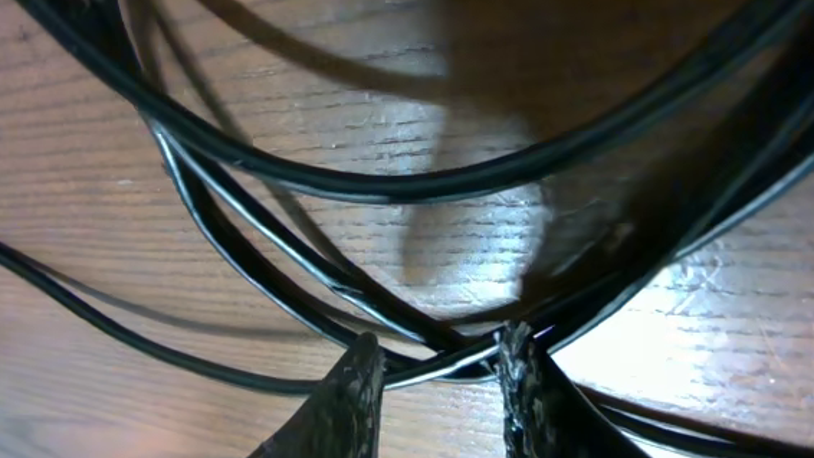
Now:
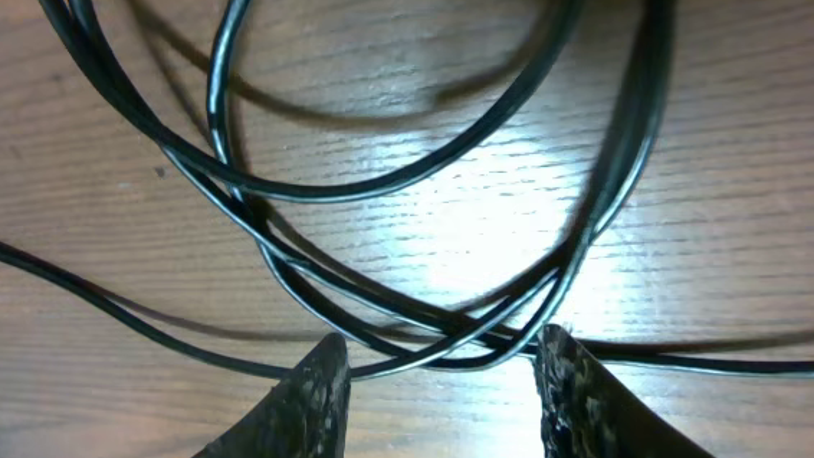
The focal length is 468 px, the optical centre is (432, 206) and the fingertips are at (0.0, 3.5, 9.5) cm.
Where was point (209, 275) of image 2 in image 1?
[226, 293]
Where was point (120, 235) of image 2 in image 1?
[125, 241]
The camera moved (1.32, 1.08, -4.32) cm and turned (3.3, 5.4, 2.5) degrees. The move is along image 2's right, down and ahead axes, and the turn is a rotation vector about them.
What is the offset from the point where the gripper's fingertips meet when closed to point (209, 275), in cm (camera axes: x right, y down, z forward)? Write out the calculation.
Same point in image 1: (226, 293)
Lens distortion: small
With the camera's turn undone = (226, 293) rotated by (-3.3, -5.4, -2.5) degrees = (173, 337)
Shift in y = 337 - 275 = 62 px
Pixels from centre = 337 - 206 = 131 px
Depth = (focal length * move down - pixels from centre * move ahead) / shift = (468 * 1.08 - 131 * (-4.32)) / 62 = (505.44 - (-565.92)) / 62 = 1071.36 / 62 = 17.3 cm
Right of the camera = (x - centre x) * depth / focal length = (209 - 432) * 17.3 / 468 = -8.2 cm
Down from the camera = (y - centre y) * depth / focal length = (275 - 206) * 17.3 / 468 = 2.6 cm
Offset = (right, down, depth) - fingertips = (-8.2, 2.6, 17.3) - (0.0, 3.5, 9.5) = (-8.2, -0.9, 7.8) cm
Would the fingertips close on that exact spot? no
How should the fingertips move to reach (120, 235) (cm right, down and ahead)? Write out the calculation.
Same point in image 1: (125, 241)
Lens distortion: small
With the camera's turn undone = (125, 241) rotated by (-3.3, -5.4, -2.5) degrees = (58, 287)
Shift in x = 58 - 120 = -62 px
Pixels from centre = 58 - 432 = -374 px
Depth = (focal length * move right - pixels from centre * move ahead) / shift = (468 * 1.32 - (-374) * (-4.32)) / (-62) = (617.76 - 1615.68) / (-62) = -997.92 / (-62) = 16.1 cm
Right of the camera ≈ -10.9 cm
Down from the camera ≈ 1.0 cm
Offset = (right, down, depth) - fingertips = (-10.9, 1.0, 16.1) - (0.0, 3.5, 9.5) = (-10.9, -2.5, 6.6) cm
Would the fingertips close on that exact spot? no
